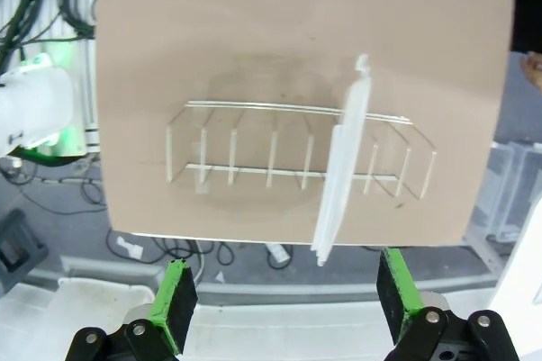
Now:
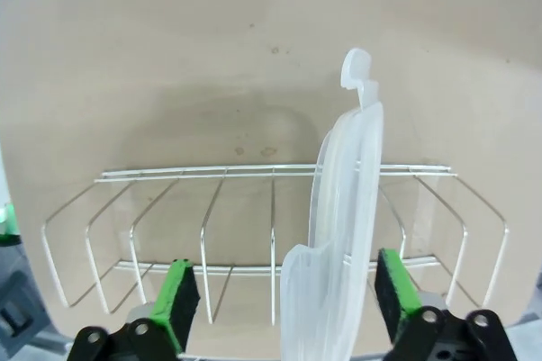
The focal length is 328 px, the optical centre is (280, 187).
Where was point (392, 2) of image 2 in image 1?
[384, 17]
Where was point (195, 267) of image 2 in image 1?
[243, 168]
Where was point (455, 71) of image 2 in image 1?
[417, 62]
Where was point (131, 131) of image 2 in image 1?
[214, 76]
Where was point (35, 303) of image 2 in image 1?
[31, 241]
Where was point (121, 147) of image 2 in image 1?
[205, 85]
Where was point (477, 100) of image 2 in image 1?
[430, 81]
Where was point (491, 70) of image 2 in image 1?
[441, 64]
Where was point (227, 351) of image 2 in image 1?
[253, 234]
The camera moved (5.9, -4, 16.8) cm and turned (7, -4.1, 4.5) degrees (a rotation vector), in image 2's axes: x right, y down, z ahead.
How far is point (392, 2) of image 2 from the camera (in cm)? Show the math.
In image 1: (384, 17)
Lens distortion: too large to triangulate
Depth ≈ 21.6 cm
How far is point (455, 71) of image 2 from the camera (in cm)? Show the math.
In image 1: (417, 62)
Lens distortion: too large to triangulate
Depth ≈ 23.1 cm
